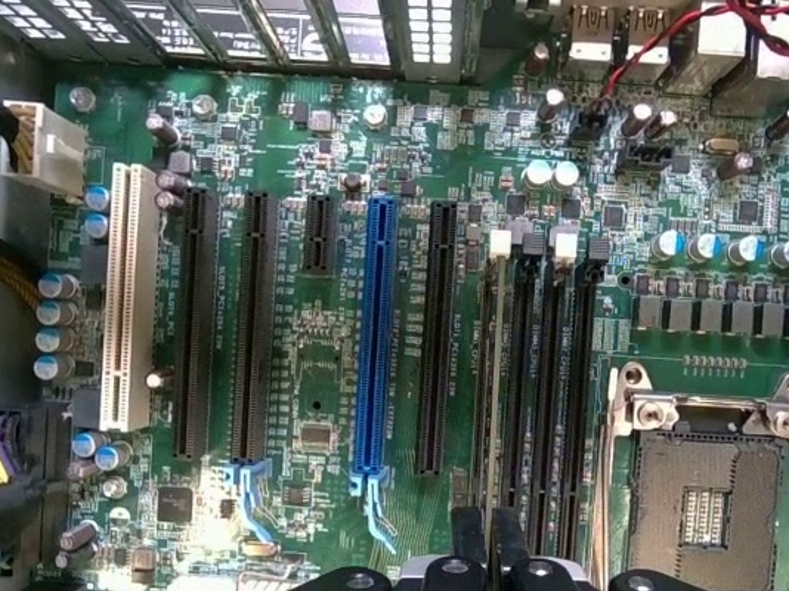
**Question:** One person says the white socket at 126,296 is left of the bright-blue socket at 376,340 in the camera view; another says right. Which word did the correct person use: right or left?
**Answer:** Left

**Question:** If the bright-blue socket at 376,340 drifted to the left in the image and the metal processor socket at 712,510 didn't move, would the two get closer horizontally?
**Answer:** No

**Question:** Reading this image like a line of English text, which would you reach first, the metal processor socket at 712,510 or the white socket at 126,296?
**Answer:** The white socket

